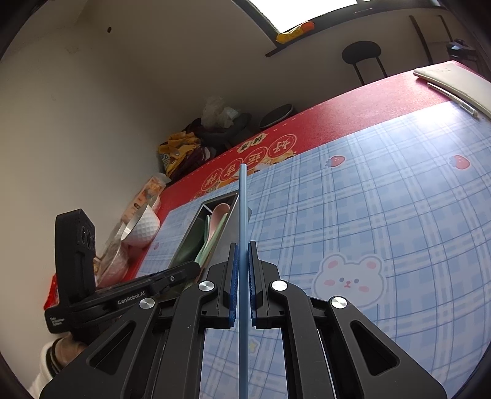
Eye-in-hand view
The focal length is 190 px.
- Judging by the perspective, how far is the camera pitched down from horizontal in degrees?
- 29°
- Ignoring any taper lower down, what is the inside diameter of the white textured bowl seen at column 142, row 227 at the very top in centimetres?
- 14 cm
